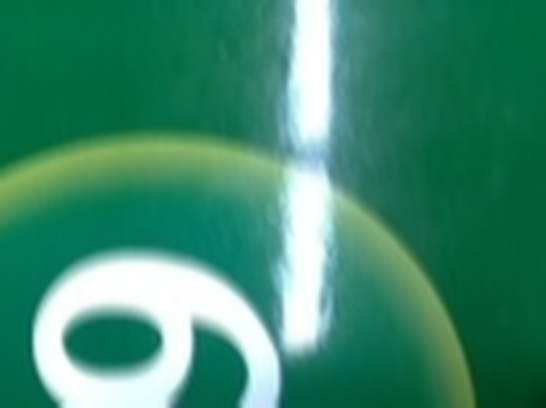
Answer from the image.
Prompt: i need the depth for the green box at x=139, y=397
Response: 7.4 centimeters

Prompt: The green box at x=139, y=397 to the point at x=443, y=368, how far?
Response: 2.6 centimeters

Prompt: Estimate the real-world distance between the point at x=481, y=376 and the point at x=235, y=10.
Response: 3.7 centimeters

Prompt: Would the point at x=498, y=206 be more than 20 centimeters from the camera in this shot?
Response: Nope

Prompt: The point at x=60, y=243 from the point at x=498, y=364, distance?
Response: 3.9 centimeters

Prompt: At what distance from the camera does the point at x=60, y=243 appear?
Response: 7.2 centimeters

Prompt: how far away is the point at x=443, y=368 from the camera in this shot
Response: 8.2 centimeters

